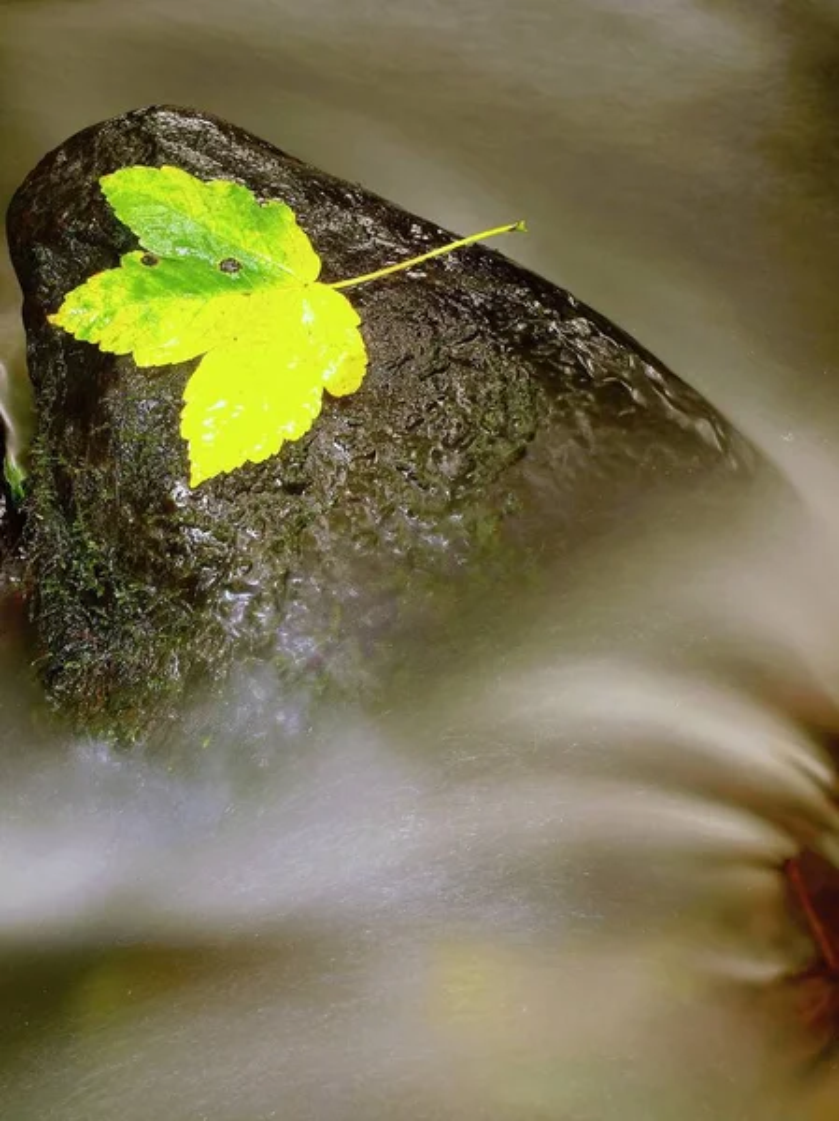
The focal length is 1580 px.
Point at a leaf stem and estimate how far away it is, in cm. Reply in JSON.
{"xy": [430, 255], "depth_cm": 47.0}
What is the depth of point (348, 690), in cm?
42.9
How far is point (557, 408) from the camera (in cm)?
45.2
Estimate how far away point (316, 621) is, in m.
0.425
